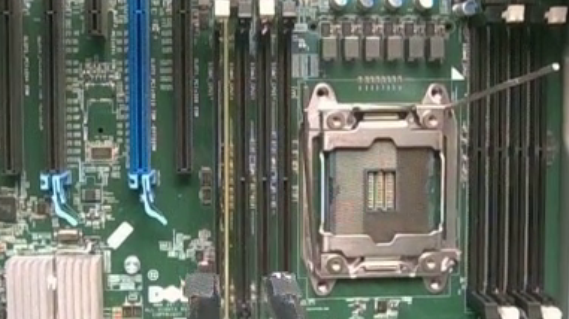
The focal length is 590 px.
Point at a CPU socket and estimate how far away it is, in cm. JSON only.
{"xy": [381, 170], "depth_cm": 28.4}
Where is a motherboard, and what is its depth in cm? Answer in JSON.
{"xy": [387, 6], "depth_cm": 28.2}
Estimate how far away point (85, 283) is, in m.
0.276
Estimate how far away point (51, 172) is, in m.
0.273
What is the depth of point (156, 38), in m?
0.282
